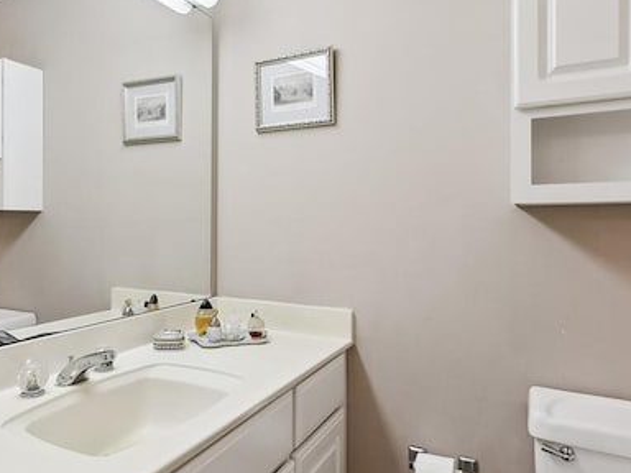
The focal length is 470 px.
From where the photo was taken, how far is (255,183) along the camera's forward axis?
1.72 meters

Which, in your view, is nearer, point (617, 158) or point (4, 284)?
point (4, 284)

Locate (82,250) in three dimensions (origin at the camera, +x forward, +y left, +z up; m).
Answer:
(1.28, 0.67, -0.04)

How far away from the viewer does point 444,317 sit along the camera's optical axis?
4.92 feet

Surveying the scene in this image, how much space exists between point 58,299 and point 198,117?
0.84 metres

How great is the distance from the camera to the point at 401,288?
1.54 meters

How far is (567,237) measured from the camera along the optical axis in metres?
1.36

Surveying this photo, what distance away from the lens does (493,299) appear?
1.44 metres

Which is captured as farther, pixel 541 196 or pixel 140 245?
pixel 140 245

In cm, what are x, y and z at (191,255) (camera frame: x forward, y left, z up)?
(171, 47, -7)

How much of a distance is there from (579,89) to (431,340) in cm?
81

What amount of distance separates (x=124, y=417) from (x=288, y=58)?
1.26 m

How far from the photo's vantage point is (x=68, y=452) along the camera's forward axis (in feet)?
2.53

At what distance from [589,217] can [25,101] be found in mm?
1504

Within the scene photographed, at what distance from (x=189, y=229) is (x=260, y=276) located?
32cm

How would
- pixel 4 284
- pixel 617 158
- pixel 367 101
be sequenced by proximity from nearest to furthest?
pixel 4 284
pixel 617 158
pixel 367 101

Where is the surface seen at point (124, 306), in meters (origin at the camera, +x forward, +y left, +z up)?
(1.43, 0.61, -0.22)

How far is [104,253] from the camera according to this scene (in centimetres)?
136

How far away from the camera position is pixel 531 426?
1.23 m

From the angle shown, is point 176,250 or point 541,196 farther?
point 176,250

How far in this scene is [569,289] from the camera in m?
1.37

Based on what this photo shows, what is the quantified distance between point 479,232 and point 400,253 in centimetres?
24

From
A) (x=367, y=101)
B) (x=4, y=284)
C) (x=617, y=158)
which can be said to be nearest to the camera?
(x=4, y=284)
